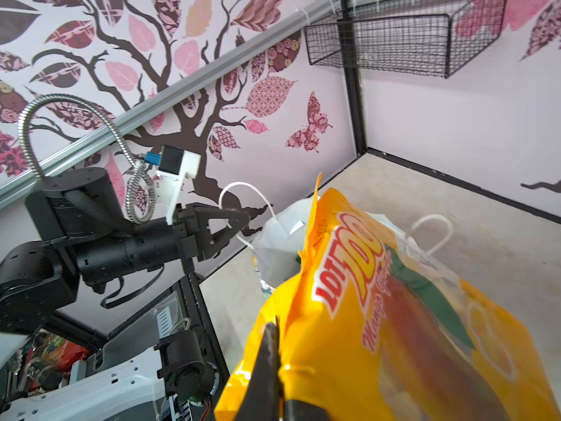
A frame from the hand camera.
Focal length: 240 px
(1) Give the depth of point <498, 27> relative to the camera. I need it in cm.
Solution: Depth: 42.5 cm.
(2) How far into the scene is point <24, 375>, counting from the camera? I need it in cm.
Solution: Point <24, 375> sits about 61.5 cm away.
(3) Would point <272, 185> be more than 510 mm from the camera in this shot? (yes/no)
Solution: yes
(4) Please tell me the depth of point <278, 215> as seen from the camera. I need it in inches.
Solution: Point <278, 215> sits about 15.7 in away.
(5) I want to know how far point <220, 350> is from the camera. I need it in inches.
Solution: Roughly 21.9 in from the viewpoint.
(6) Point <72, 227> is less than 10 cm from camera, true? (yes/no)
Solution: no
